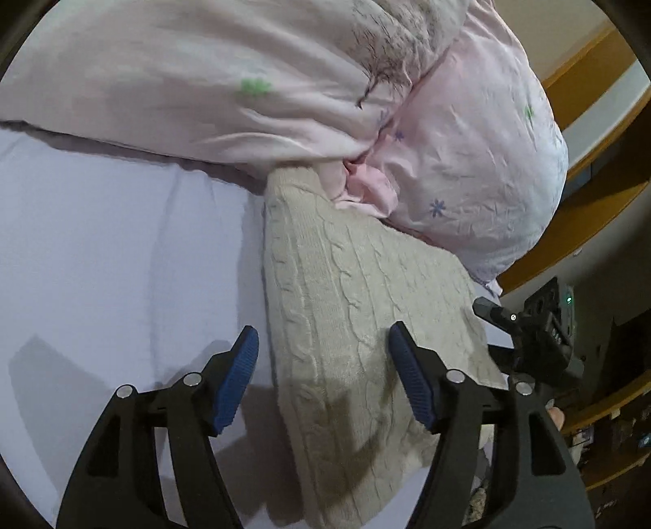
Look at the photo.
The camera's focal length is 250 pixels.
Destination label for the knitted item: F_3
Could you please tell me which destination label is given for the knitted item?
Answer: F_3
Depth to the point at (514, 364), please. In cm, please.
Answer: 21.5 centimeters
The point at (161, 148) — depth, in cm?
Answer: 14.6 centimeters
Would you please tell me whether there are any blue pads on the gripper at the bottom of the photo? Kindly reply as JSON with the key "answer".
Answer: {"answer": "yes"}
Which is the closer of the two, the bed near (122, 252) or the point near (468, 162)?
Answer: The bed
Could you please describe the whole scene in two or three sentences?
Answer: A cream cable-knit item lies folded on a pale sheet, with pale pink patterned pillows behind it. Black gripper jaws with blue pads reach in from the bottom edge, and another black gripper is visible on the right. Curved wooden surfaces appear in the background on the right.
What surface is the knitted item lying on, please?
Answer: A bed with a pale sheet
How far does the camera sit from the point at (138, 261), in cm?
Answer: 11.4 centimeters
